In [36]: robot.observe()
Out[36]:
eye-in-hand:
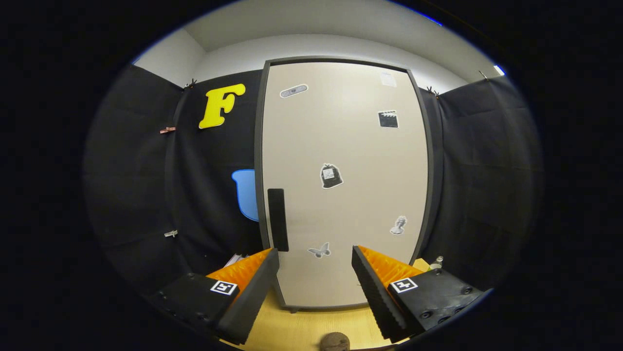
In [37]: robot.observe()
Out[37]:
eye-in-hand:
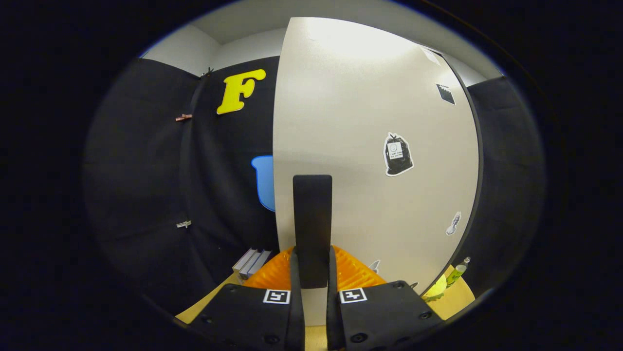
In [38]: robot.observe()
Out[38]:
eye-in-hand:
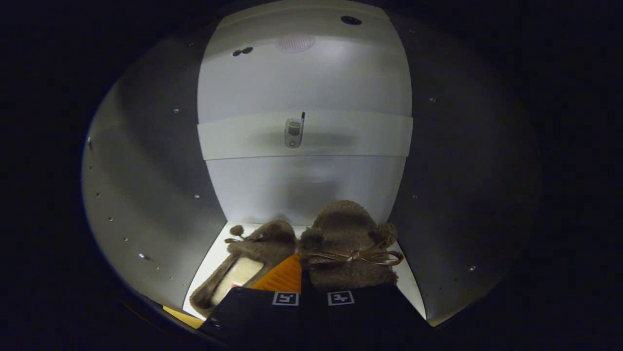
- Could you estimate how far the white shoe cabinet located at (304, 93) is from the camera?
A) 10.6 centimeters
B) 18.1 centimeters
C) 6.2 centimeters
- B
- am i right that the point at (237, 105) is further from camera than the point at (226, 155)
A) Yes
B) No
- B
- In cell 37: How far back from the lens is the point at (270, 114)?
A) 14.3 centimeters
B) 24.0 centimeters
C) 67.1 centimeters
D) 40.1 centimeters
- C
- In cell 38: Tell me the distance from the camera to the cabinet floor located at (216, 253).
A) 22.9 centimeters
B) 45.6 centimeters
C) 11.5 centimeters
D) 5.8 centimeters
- A
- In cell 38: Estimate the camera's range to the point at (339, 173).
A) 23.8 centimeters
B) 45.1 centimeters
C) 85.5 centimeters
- A
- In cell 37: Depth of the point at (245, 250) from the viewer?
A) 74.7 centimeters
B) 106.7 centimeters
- A
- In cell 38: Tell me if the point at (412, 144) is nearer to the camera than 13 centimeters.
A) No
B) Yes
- A
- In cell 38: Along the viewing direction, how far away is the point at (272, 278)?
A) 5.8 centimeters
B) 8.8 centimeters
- B
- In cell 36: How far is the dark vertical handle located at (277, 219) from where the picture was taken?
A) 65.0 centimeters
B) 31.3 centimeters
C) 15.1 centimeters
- B
